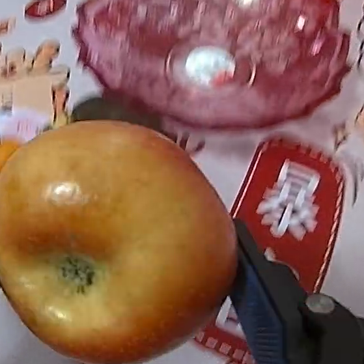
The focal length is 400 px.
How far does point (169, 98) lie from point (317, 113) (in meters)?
0.16

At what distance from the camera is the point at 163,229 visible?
0.08m

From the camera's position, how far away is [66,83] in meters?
0.40

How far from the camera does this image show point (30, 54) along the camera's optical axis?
0.42m

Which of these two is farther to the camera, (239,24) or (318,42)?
(239,24)

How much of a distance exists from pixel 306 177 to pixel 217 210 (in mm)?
285

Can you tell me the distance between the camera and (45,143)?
3.41 inches

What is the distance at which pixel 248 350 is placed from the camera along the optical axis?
28.1cm

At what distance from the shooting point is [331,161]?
36.8 centimetres

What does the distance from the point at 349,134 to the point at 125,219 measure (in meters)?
0.36

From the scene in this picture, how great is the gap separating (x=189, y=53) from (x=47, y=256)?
38.1 cm

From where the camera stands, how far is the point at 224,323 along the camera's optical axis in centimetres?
29.2

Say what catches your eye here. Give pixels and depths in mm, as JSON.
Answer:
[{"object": "red-yellow apple", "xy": [108, 241], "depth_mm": 81}]

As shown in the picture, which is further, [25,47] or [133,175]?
[25,47]

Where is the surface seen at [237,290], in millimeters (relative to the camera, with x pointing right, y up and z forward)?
(15, -28, 99)

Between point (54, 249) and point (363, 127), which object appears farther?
point (363, 127)

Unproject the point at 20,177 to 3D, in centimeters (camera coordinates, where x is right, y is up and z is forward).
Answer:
(-3.6, 0.0, 8.4)

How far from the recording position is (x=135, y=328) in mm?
82
